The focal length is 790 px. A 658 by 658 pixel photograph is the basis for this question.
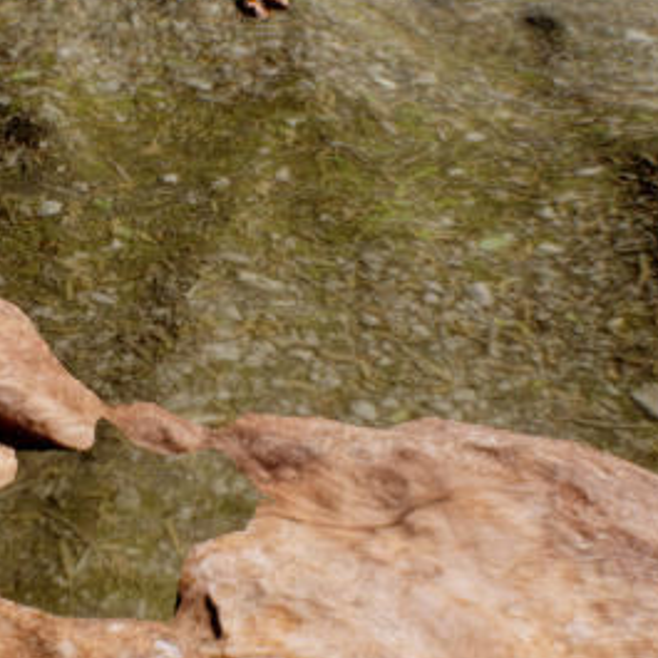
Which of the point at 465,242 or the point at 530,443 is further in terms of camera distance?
the point at 465,242

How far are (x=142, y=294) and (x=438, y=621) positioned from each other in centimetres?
1816

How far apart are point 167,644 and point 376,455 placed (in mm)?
9644

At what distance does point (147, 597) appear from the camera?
21.8 m

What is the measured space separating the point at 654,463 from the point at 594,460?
291 centimetres

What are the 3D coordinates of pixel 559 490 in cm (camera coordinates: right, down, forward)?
(662, 482, 2604)

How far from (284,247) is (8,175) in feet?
51.3

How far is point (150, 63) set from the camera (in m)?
50.0

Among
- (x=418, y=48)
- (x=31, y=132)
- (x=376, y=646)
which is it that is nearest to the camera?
(x=376, y=646)

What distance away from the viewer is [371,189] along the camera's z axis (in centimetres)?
4122

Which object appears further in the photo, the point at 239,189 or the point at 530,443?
the point at 239,189

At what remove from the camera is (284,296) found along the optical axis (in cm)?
3370

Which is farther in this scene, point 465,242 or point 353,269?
point 465,242

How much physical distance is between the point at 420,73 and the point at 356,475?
3674 cm

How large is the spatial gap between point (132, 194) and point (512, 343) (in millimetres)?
19327

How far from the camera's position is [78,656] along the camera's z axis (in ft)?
62.4

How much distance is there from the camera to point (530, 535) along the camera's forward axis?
80.2 ft

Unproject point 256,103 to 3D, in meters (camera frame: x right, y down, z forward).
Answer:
(-4.45, -13.43, 47.11)

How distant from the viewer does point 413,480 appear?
2627cm

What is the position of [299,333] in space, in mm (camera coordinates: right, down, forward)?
(-1361, 167, 32027)

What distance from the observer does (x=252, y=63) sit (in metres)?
50.7

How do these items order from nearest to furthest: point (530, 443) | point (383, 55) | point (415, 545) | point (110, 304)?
point (415, 545) < point (530, 443) < point (110, 304) < point (383, 55)

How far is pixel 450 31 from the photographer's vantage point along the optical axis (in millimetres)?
67685
